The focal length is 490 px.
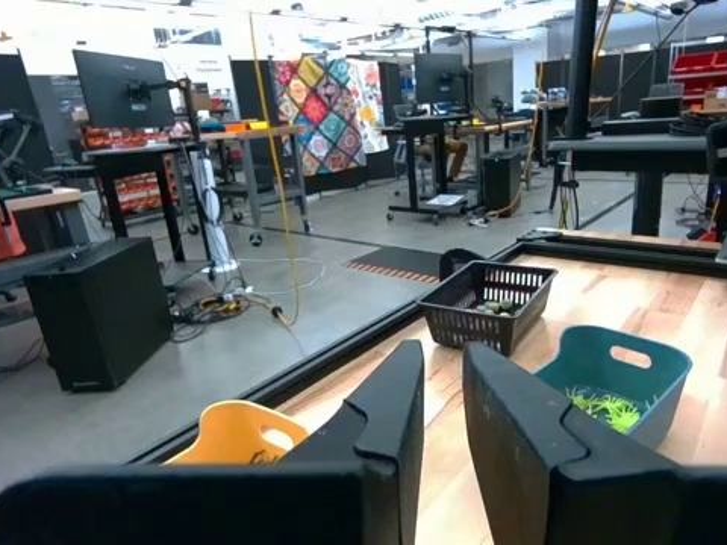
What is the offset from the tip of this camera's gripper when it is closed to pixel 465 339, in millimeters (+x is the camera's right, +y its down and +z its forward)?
(88, 50, 394)

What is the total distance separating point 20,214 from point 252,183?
1.903 meters

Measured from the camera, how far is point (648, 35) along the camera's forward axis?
473.4cm

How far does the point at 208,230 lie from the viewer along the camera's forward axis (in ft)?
11.775

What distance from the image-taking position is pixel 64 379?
2.244 m

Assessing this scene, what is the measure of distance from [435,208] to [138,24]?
11.000 feet

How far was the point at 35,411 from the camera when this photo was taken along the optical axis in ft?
6.972

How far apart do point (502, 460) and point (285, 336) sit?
2562 millimetres

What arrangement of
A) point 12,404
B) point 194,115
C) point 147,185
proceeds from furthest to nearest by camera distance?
1. point 147,185
2. point 194,115
3. point 12,404

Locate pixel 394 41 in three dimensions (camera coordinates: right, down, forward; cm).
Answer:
(38.0, -275.2, 583.7)

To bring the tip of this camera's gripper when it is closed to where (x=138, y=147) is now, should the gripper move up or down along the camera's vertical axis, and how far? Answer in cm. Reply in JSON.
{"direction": "up", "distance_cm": 77.4}

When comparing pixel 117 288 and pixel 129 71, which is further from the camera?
pixel 129 71

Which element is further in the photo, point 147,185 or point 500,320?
point 147,185

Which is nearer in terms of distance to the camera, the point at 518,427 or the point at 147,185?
the point at 518,427

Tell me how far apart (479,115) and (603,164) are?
13.096 ft

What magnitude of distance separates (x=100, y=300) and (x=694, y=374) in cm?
225.2

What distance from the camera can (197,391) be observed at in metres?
2.146

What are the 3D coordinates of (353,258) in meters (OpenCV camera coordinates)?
(-0.067, -0.109, 3.794)

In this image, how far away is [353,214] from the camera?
17.165ft

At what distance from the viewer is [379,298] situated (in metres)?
2.960

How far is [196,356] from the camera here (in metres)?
2.478

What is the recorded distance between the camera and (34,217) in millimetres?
2816

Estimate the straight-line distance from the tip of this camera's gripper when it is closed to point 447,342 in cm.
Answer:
42.1

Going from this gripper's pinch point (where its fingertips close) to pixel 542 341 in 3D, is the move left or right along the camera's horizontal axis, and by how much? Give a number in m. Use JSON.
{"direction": "right", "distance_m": 0.176}

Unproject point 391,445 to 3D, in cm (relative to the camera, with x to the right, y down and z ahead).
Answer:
(0.4, 2.2, 6.1)

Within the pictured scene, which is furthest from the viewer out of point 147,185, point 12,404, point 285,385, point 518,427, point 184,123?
point 147,185

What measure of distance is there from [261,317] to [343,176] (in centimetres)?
364.7
